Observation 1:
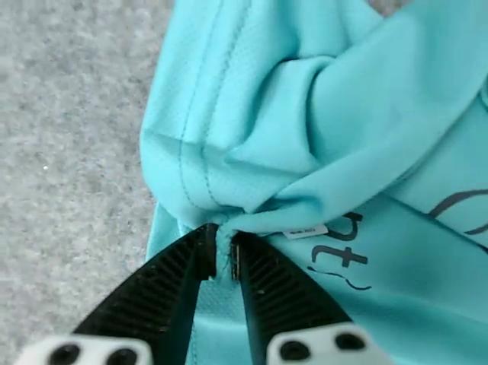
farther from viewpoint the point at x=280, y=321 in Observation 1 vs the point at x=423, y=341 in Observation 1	The point at x=423, y=341 in Observation 1.
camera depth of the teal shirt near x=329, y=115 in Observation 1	10.5 cm.
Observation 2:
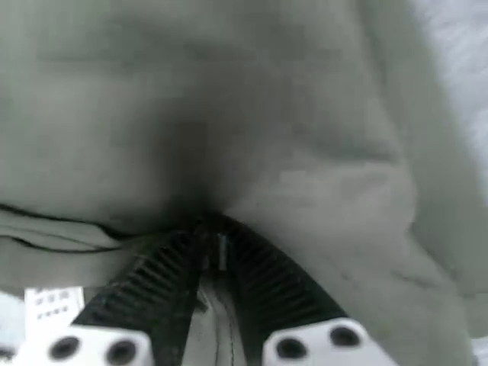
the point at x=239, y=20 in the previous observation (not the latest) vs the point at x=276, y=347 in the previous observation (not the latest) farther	The point at x=239, y=20 in the previous observation (not the latest).
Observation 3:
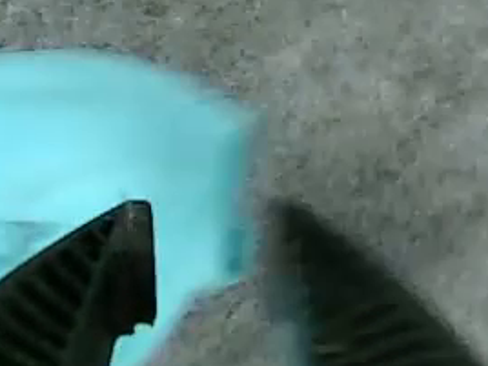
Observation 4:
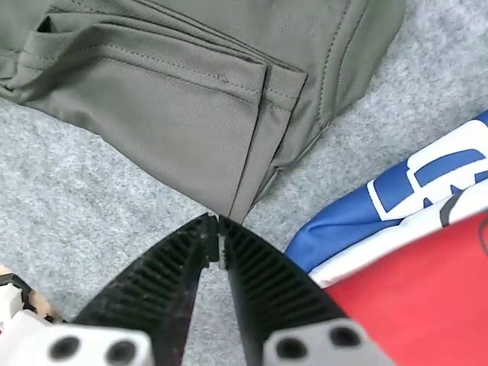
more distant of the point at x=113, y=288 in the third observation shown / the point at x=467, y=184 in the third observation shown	The point at x=467, y=184 in the third observation shown.
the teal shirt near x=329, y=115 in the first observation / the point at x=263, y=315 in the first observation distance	6.1 cm.
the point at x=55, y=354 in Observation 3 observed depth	9.8 cm.
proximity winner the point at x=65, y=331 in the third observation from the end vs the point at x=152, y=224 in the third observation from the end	The point at x=65, y=331 in the third observation from the end.
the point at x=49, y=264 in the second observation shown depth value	14.7 cm.
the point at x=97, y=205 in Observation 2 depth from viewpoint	13.8 cm.
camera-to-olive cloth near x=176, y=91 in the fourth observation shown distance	17.9 cm.
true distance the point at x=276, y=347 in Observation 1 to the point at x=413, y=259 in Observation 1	6.5 cm.
